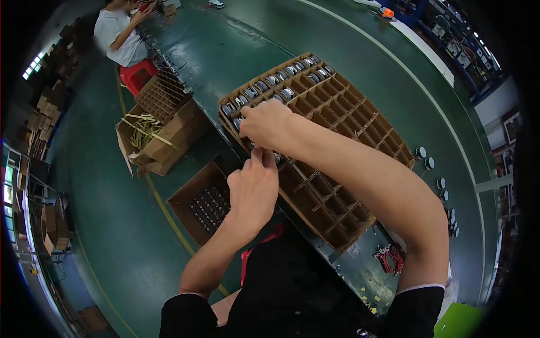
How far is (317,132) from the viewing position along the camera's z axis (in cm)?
20.0

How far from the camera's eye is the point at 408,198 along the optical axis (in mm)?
140

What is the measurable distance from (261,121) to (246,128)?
0.112 feet

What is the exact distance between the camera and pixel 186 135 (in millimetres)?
987

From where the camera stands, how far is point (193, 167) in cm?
118.9

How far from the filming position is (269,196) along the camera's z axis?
0.271 metres

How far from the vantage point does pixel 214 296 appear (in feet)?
2.975

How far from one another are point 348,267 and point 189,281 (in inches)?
15.62

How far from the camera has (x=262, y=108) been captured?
0.876 feet

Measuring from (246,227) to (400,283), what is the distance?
24.8 centimetres

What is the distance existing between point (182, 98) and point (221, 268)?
885mm

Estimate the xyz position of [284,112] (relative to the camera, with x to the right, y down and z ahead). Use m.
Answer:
(0.028, -0.078, 0.225)

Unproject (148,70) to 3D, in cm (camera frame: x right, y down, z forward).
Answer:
(-95.2, -82.1, 100.8)

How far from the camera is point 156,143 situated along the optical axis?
0.851 metres

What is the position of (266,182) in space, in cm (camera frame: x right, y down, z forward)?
(0.4, 2.1, 27.3)

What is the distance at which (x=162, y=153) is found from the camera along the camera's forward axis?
0.906 m

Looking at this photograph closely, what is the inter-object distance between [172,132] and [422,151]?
3.981 feet

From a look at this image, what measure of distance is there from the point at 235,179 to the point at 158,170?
1.035 metres
